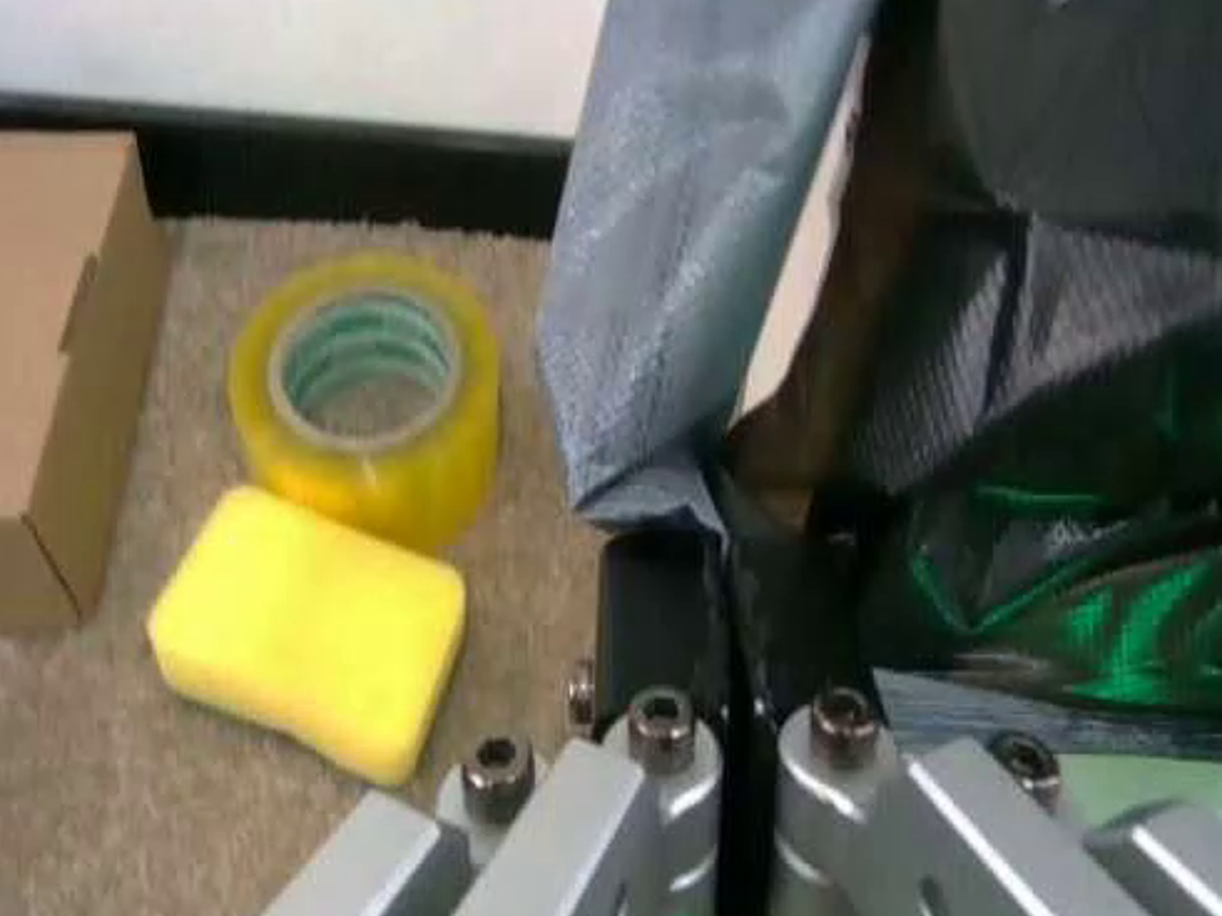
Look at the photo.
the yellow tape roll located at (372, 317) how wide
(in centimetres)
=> 12.8
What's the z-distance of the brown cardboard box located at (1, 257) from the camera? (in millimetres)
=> 358
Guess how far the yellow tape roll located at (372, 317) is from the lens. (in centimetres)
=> 41.1
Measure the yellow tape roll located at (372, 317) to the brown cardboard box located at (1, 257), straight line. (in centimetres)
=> 15.9
